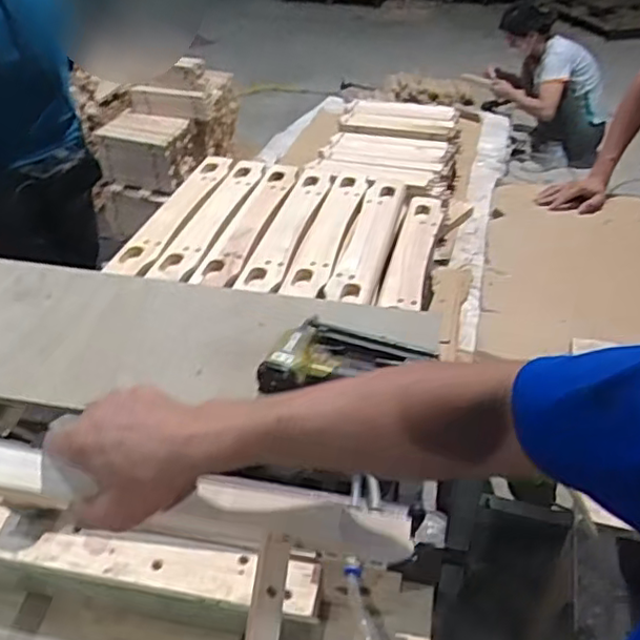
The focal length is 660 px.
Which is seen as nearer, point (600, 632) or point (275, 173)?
point (600, 632)

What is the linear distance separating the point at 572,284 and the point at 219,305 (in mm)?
687

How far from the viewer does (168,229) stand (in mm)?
1180

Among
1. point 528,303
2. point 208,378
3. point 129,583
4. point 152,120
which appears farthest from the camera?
point 152,120

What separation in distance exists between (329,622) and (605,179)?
115.3 cm

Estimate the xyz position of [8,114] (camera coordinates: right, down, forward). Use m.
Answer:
(-0.690, -0.457, 1.480)

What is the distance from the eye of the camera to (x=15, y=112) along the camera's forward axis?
1.482m

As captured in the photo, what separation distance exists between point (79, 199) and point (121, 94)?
1038 millimetres

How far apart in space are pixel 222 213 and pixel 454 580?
1018 millimetres

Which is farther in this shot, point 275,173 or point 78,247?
point 78,247

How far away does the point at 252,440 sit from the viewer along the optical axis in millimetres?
472

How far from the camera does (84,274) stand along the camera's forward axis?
1.020 metres

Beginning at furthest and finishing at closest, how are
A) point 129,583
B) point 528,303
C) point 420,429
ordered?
point 528,303
point 129,583
point 420,429

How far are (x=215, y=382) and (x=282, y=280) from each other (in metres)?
0.289

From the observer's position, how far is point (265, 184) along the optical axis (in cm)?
133.9

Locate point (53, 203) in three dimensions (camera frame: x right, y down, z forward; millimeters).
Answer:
(-684, -299, 1708)

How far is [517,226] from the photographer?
4.495 feet

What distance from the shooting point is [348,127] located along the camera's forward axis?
5.385 ft

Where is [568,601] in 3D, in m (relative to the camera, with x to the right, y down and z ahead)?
(0.486, 0.552, 1.296)

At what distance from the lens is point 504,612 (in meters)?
1.416

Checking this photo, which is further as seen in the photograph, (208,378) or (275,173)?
(275,173)

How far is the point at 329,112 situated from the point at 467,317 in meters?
1.083

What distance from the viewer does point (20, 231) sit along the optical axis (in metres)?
1.707
